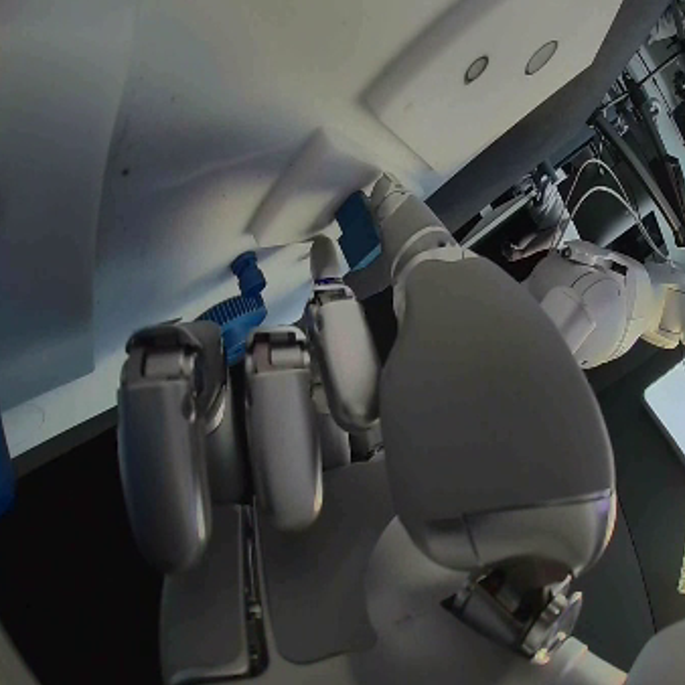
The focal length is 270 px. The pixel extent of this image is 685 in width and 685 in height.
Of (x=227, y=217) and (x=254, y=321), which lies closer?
(x=227, y=217)

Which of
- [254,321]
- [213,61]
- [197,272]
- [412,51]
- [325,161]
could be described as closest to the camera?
[213,61]

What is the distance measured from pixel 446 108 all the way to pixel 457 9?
0.147ft

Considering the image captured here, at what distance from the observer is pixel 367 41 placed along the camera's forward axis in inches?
2.36

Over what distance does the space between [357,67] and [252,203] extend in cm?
5.8

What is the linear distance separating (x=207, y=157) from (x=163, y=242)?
0.03 m

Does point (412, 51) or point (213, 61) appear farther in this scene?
point (412, 51)

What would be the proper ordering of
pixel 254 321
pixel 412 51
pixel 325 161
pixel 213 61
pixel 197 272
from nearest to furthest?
pixel 213 61 → pixel 412 51 → pixel 325 161 → pixel 197 272 → pixel 254 321

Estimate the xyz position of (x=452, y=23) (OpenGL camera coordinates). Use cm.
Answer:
(3.2, 8.3, -5.8)

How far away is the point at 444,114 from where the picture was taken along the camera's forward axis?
10.2 centimetres

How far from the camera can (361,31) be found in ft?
0.18

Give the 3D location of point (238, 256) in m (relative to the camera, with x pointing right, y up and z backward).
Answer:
(-0.054, 0.033, -0.131)

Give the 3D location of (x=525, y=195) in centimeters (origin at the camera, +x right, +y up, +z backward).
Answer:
(93.7, 60.0, -110.6)

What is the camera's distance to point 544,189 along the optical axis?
1.01 m

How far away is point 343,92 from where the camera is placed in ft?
0.25

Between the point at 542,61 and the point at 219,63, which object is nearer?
the point at 219,63

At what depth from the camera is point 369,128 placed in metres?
0.10

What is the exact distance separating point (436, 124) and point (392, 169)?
0.04 m

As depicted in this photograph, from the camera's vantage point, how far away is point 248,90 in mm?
58

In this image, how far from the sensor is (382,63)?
70mm

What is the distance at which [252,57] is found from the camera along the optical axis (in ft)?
0.16

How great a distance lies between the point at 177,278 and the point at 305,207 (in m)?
0.06

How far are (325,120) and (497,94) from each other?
10.0 centimetres
